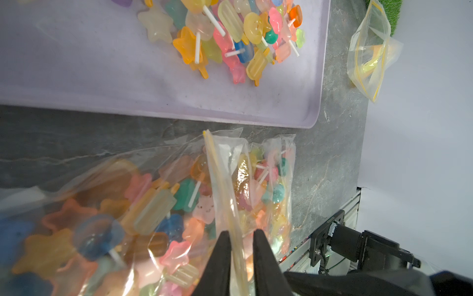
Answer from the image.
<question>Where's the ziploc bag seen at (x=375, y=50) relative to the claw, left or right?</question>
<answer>Right</answer>
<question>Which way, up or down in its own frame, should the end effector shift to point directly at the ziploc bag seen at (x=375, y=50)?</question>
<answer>Up</answer>
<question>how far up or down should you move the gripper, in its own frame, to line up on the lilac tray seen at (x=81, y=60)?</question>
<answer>8.6 centimeters up</answer>
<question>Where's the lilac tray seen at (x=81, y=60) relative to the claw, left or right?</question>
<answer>Left</answer>
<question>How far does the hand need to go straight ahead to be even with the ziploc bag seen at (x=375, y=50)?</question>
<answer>About 30.4 centimeters</answer>
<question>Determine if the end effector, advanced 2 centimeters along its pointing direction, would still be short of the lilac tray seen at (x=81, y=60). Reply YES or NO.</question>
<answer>YES</answer>
